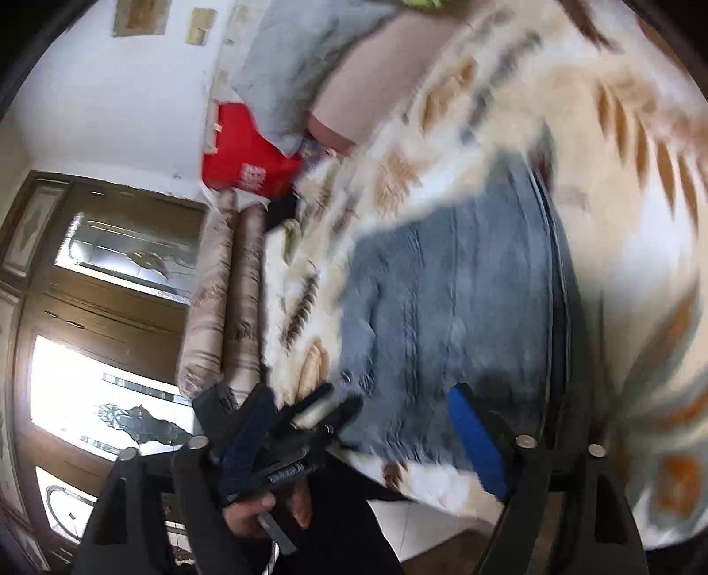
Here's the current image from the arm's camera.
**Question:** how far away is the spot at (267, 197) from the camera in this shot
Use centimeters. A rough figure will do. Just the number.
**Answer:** 93

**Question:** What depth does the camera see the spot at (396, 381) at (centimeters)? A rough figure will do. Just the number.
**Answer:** 19

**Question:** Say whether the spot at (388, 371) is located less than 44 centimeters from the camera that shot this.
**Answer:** Yes

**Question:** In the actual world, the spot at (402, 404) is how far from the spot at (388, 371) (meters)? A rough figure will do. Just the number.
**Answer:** 0.03

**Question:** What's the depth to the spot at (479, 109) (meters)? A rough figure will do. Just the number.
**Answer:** 0.23

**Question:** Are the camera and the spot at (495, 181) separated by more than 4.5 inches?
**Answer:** Yes

